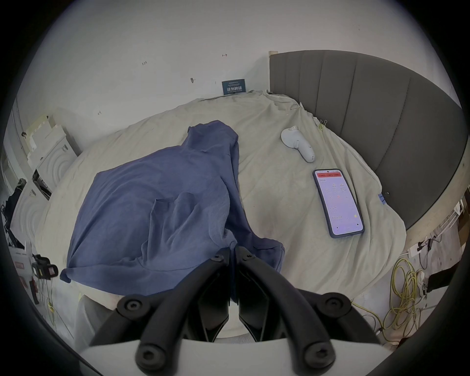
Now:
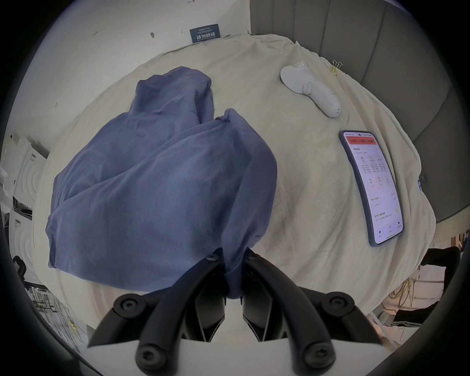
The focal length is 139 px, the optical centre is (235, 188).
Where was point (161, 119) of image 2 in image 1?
[207, 156]
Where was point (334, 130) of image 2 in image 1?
[309, 170]
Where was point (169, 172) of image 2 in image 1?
[212, 185]
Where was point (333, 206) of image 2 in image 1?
[300, 210]
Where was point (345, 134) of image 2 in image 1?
[316, 171]
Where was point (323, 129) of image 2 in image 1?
[301, 169]
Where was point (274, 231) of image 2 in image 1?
[264, 218]
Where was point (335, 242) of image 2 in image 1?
[300, 229]
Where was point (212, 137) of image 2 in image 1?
[237, 171]
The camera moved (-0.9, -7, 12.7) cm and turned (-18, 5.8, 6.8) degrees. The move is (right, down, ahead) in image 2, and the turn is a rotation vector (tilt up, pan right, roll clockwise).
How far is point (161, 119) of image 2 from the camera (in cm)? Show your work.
Match in image 1: (207, 156)
Lens distortion: too large to triangulate
Depth ≈ 17.8 cm
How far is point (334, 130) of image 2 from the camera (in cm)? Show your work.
Match in image 1: (309, 170)
Lens distortion: too large to triangulate
Depth ≈ 15.6 cm
